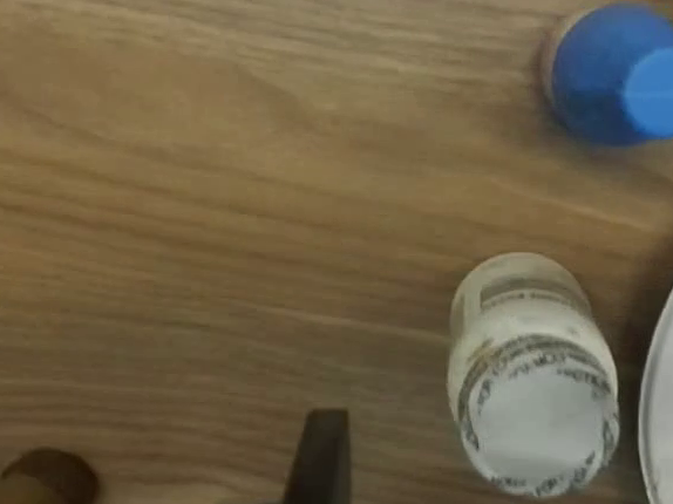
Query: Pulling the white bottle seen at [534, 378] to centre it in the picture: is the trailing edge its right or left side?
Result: Right
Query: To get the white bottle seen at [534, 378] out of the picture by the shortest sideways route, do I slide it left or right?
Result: Right
